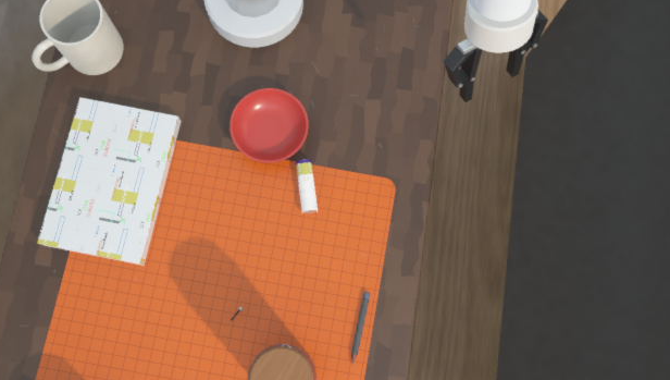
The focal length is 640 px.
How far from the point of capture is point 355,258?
850 millimetres

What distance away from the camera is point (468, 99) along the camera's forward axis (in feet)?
2.398

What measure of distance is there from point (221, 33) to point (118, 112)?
0.596ft

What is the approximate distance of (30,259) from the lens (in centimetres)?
83.9

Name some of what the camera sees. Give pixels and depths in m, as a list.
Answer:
- jar (282, 379): 0.662 m
- box (110, 181): 0.844 m
- pen (360, 326): 0.820 m
- battery (306, 186): 0.850 m

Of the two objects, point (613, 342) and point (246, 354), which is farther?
point (613, 342)

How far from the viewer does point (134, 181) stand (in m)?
0.845

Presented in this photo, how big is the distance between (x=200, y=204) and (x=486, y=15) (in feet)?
1.461

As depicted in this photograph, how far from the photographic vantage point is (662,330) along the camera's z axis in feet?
2.527

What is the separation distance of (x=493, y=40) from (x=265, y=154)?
0.360 m

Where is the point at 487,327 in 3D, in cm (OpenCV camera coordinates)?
(34.6, 31.1, 145.5)

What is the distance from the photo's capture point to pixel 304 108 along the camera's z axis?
872mm

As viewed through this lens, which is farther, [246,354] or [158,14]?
[158,14]

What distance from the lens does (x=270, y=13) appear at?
2.939ft

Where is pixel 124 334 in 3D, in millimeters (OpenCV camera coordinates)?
(-271, 186, 817)

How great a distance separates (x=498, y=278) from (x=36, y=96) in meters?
1.059

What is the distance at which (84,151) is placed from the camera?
85.3 cm
